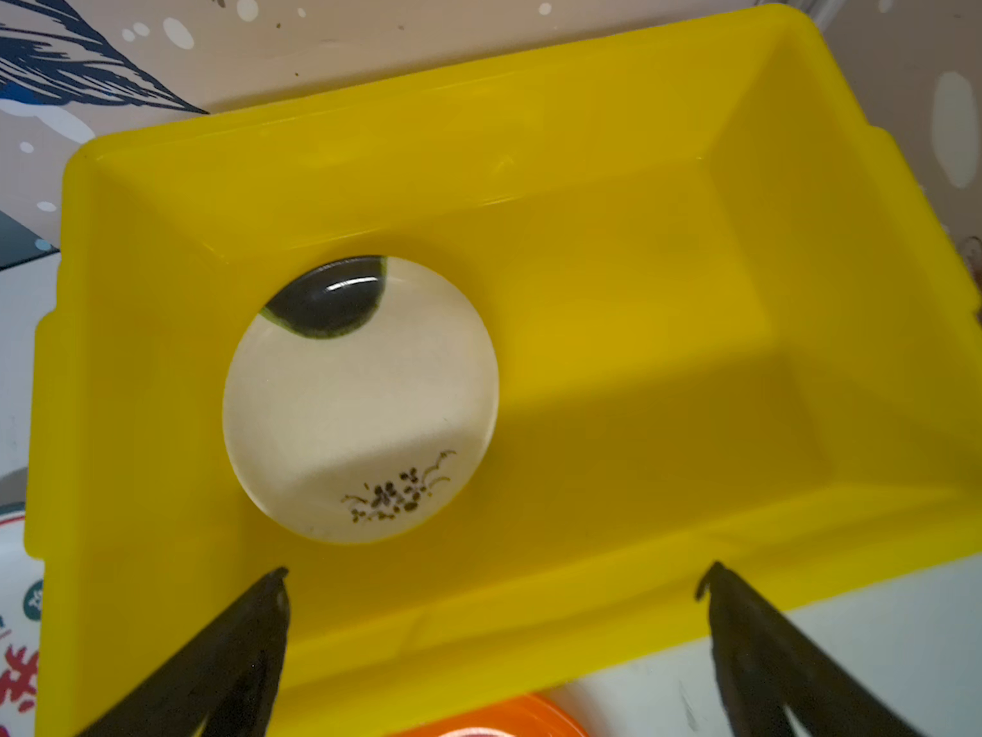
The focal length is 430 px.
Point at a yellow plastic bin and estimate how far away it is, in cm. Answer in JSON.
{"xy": [762, 404], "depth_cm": 26.0}
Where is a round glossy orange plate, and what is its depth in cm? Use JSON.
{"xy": [526, 711], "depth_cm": 20.9}
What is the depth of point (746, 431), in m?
0.255
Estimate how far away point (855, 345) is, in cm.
22.2
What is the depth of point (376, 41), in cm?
26.9
